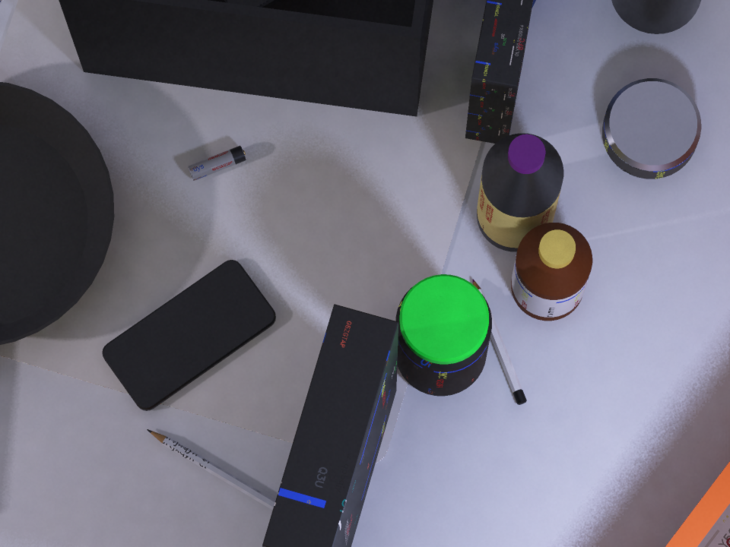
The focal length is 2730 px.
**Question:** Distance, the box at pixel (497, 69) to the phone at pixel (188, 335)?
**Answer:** 0.36 meters

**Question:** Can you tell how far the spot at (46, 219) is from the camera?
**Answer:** 2.40 meters

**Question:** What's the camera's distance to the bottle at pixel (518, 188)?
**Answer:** 2.24 meters

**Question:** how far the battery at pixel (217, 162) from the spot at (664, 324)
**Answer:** 0.42 meters

